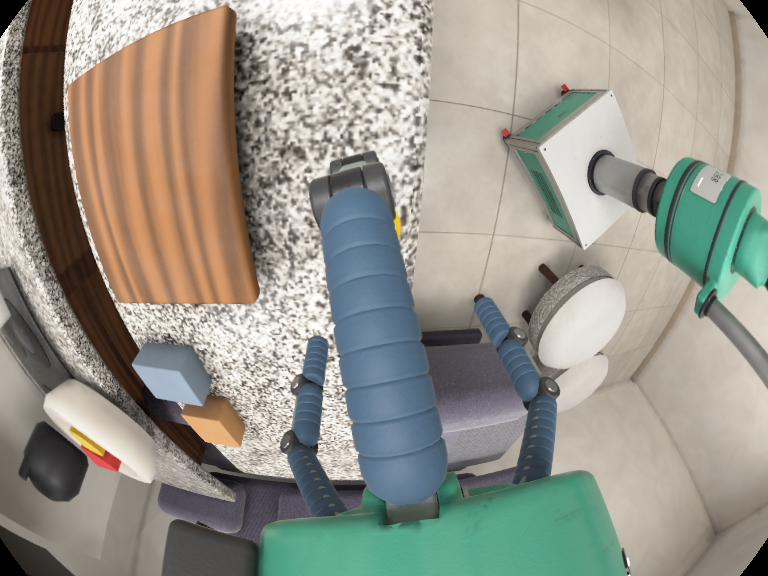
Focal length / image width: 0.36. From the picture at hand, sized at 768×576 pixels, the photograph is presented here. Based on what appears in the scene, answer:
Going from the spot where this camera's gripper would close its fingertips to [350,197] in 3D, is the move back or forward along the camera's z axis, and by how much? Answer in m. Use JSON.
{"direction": "back", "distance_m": 0.124}

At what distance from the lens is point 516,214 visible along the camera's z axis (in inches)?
48.51

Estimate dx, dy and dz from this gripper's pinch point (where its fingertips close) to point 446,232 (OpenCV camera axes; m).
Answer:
(0.291, -0.259, 1.088)

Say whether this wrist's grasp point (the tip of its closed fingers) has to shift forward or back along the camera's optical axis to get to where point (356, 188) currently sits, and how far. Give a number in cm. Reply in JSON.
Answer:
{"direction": "back", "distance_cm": 12.2}

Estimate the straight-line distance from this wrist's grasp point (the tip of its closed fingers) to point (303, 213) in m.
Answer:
0.12

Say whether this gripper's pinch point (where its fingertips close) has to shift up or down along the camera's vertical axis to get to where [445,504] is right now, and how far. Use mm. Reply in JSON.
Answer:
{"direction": "down", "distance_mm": 38}

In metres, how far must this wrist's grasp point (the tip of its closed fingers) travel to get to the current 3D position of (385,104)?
0.15

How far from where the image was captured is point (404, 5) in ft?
0.45

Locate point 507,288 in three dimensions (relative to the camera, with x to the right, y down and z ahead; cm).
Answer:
(71.1, 0.3, 148.2)

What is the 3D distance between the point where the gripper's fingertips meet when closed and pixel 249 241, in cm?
13.5

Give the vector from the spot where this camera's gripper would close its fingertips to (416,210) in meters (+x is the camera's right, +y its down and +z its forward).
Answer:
(0.027, -0.071, 0.078)

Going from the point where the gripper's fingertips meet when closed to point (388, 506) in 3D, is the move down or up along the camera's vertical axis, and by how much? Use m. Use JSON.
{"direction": "down", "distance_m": 0.041}

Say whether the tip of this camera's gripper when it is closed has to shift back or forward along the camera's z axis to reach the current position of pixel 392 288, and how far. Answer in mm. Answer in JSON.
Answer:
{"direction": "back", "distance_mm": 129}

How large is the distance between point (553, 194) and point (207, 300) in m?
1.19

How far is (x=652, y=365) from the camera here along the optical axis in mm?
2239

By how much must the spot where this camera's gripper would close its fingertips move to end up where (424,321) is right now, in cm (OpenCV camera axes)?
(22.8, 19.4, 138.4)

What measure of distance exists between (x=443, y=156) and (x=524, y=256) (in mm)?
715

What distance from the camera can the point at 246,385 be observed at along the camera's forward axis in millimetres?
365

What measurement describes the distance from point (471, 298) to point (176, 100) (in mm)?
1526

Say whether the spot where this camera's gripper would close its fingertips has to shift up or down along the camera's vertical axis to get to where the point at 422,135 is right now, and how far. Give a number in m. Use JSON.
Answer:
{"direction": "up", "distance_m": 0.131}
